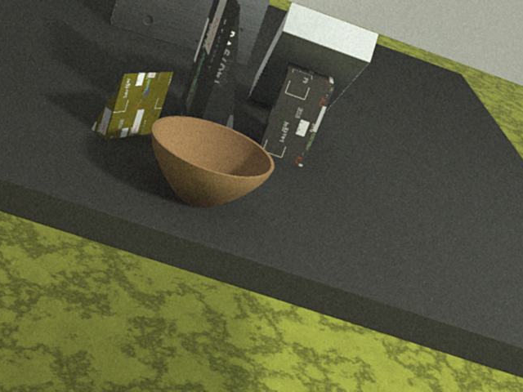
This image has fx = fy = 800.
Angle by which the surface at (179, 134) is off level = 62 degrees
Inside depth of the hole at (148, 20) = 0.004 metres
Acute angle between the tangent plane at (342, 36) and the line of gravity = 36 degrees
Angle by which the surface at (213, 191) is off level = 57 degrees
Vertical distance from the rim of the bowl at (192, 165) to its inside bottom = 0.044 metres
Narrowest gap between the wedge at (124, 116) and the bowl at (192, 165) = 0.053 metres
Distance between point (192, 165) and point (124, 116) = 0.140 metres
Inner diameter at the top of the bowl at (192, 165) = 0.102 metres
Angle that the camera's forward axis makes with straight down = 66 degrees
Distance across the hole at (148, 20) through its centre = 0.013 metres
